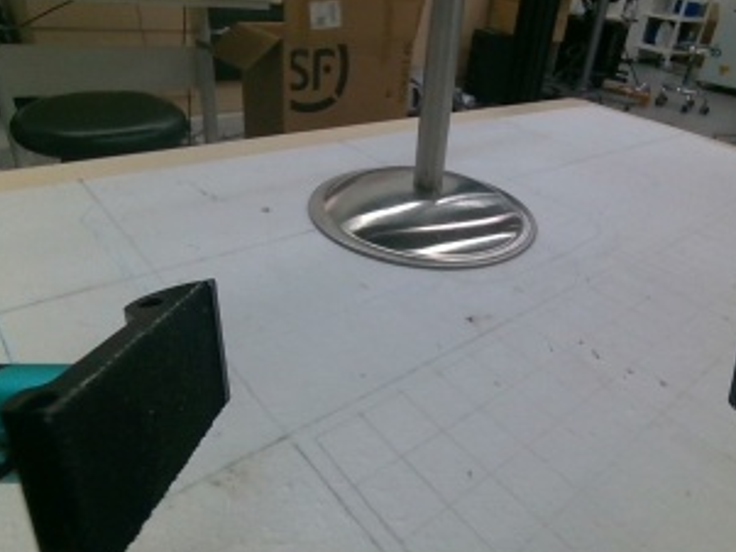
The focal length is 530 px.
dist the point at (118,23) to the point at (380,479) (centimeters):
220.4
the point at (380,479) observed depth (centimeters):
17.3
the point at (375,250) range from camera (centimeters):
29.7
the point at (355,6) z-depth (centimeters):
168.3
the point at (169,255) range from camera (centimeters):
28.7
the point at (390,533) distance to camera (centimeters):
15.8
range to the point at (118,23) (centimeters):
195.6
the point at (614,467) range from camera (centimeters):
18.0
